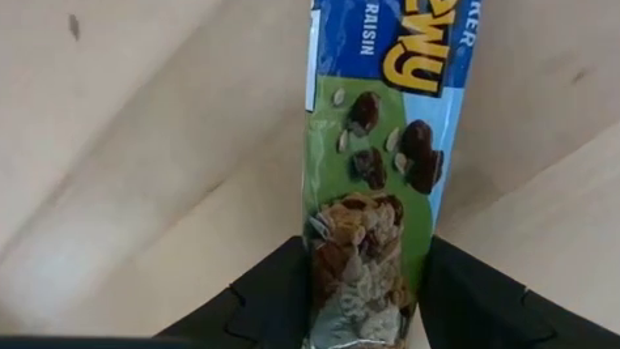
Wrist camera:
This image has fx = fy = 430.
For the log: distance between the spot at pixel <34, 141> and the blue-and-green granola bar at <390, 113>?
93mm
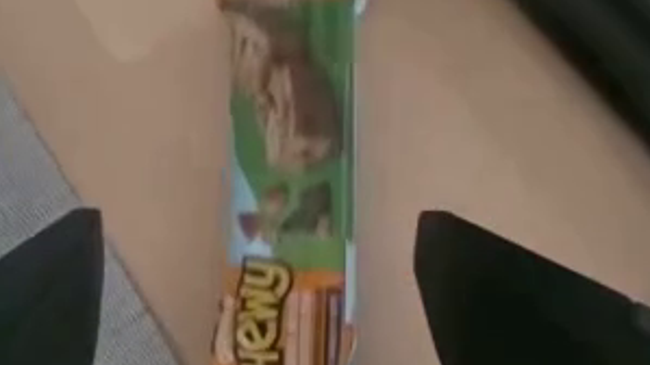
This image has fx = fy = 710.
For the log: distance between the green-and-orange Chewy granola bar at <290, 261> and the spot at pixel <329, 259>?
10mm
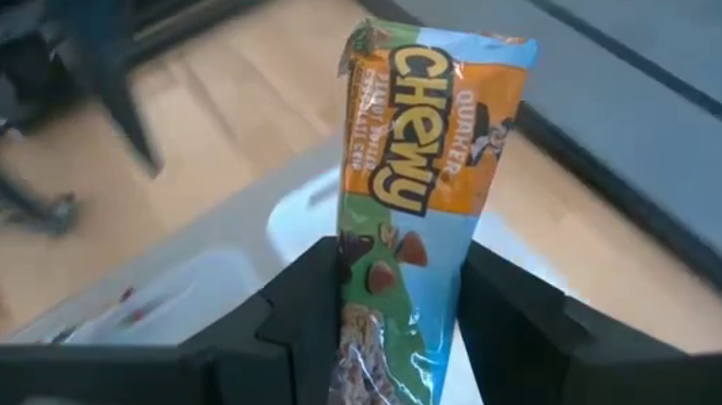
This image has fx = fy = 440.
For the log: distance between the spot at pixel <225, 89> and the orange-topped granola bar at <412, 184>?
444mm
